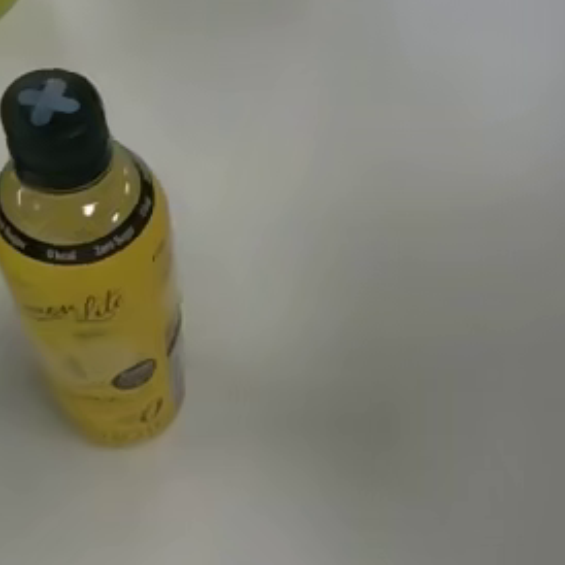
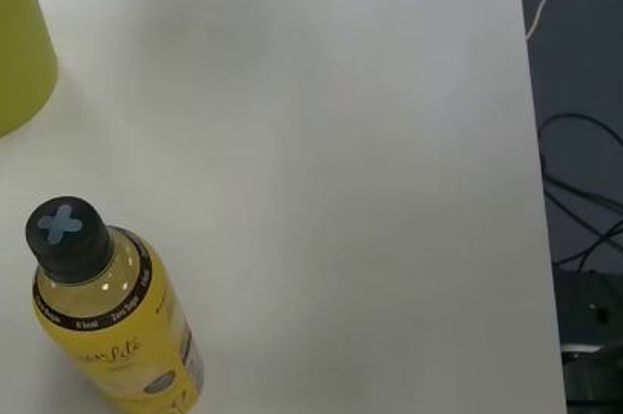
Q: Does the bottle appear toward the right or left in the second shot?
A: Left
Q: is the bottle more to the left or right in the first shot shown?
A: Left
